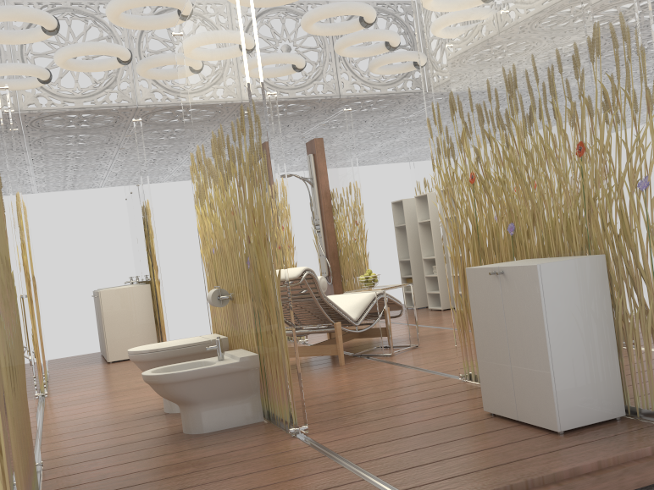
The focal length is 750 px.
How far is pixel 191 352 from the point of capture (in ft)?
15.6

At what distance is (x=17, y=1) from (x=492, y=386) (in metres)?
7.00

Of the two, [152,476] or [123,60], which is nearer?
[152,476]

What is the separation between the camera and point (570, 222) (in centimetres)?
346

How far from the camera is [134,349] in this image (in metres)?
4.80

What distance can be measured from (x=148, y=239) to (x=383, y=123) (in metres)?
4.92

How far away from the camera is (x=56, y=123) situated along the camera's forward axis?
883 cm

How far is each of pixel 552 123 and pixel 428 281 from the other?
6176 mm

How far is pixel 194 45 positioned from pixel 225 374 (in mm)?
2112

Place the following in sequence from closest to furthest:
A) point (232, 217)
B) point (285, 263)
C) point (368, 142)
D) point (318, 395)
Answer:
point (285, 263) → point (232, 217) → point (318, 395) → point (368, 142)

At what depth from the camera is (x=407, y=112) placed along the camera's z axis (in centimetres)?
1106

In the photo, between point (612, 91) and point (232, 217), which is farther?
point (232, 217)

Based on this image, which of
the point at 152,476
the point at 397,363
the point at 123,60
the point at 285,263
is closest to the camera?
the point at 152,476

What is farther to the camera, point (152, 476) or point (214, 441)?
point (214, 441)

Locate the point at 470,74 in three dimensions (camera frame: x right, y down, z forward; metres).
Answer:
(0.79, -0.93, 4.12)

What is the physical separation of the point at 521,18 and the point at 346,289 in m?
6.35

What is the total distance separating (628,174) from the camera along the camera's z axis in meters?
3.09

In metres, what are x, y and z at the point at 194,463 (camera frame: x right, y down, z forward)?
(-0.61, 1.01, 3.48)

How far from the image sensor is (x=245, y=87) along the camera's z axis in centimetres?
378

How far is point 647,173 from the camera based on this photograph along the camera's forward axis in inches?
118

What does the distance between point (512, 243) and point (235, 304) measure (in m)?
1.68

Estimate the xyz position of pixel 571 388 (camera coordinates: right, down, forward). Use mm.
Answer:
(1037, 611, 3160)

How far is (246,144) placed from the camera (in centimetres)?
389
